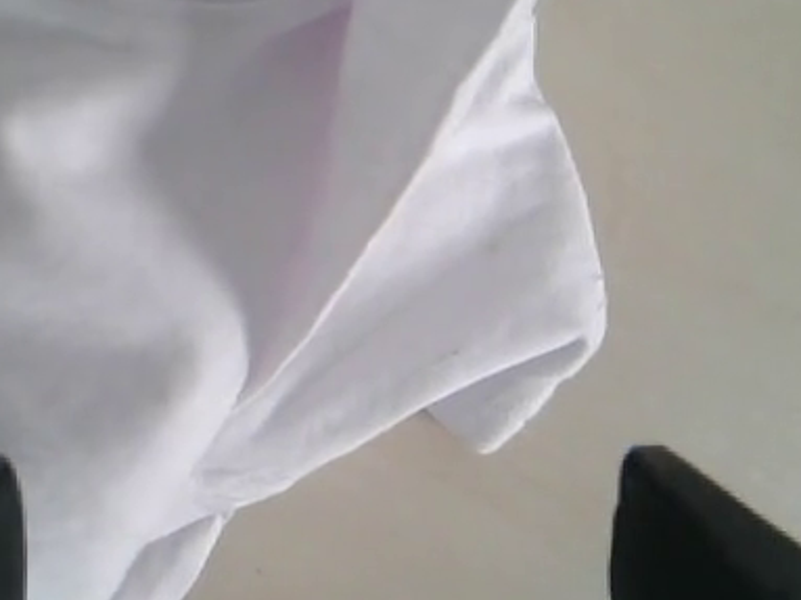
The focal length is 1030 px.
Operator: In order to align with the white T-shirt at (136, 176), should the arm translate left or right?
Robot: left
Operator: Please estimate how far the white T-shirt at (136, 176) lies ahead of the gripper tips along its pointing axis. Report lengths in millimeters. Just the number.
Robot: 144
